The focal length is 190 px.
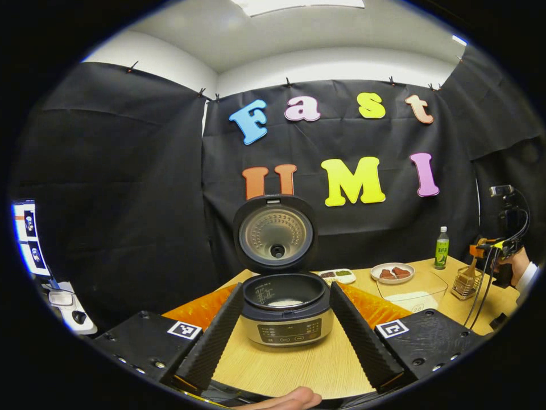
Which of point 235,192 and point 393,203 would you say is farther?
point 235,192

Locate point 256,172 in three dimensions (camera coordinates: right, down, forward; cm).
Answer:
(-10.0, -22.0, 108.0)

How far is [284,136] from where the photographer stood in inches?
41.43

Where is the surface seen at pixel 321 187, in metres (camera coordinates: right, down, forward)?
(0.273, -0.112, 0.993)

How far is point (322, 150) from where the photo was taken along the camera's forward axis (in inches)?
39.49

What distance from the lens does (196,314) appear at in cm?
8.8

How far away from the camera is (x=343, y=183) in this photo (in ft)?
3.144

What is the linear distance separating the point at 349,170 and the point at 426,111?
826mm

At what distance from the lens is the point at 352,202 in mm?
942

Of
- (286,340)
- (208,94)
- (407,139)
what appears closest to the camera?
(286,340)

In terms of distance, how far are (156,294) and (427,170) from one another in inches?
67.95

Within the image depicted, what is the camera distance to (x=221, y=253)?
108.6 cm

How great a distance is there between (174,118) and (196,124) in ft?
0.619

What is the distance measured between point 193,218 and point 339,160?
3.099ft

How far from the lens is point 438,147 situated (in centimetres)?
72.2

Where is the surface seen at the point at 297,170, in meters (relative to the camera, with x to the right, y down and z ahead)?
(0.142, -0.229, 1.034)

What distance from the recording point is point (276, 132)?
1062 millimetres

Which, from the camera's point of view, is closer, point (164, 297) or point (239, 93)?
point (164, 297)

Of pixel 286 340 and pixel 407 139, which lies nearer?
pixel 286 340

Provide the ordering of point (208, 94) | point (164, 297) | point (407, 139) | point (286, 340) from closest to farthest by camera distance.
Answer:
point (286, 340) < point (164, 297) < point (407, 139) < point (208, 94)

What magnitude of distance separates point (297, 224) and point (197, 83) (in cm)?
162.3

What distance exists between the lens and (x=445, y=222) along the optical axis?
0.711m

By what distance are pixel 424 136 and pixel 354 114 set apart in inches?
19.77
